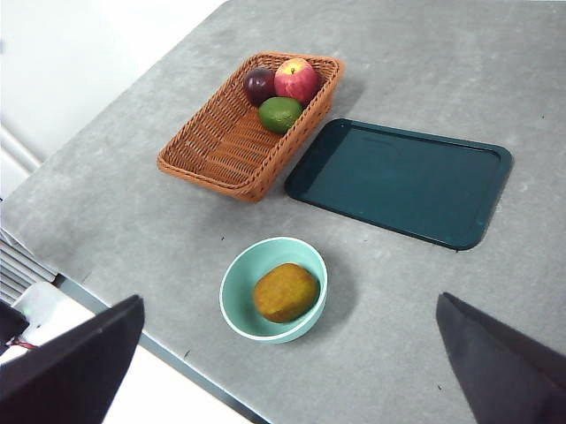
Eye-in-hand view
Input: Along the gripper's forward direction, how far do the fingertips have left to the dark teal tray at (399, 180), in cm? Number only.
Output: 40.0
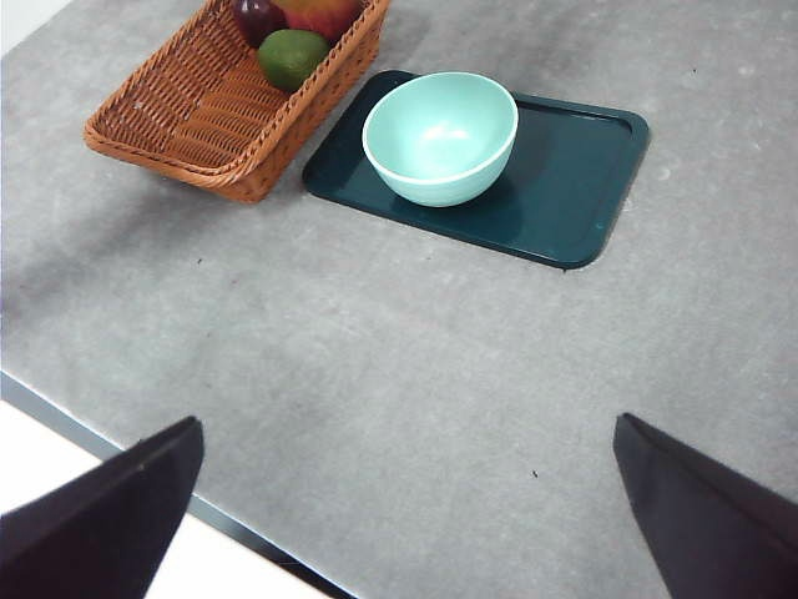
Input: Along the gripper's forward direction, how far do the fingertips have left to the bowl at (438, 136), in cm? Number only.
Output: 38.9
